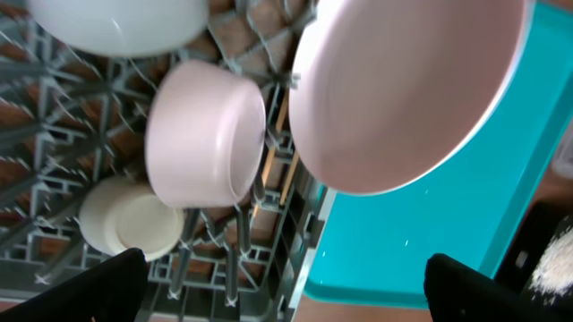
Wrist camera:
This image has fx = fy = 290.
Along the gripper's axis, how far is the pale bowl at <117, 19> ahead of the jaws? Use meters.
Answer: The pale bowl at <117, 19> is 0.13 meters ahead.
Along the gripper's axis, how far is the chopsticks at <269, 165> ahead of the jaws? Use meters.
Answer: The chopsticks at <269, 165> is 0.20 meters ahead.
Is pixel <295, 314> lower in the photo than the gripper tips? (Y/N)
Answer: Y.
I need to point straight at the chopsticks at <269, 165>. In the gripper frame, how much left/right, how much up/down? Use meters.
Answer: Move the gripper 0.02 meters to the left and 0.06 meters down.
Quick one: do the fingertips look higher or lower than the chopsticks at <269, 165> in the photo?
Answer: The fingertips are lower in the photo.
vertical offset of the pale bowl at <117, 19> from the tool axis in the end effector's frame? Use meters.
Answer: The gripper's vertical error to the pale bowl at <117, 19>, expressed in its own frame, is 0.07 meters up.
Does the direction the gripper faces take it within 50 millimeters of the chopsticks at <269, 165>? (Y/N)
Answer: N
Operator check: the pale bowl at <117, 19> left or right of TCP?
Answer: Pretty sure it's left.
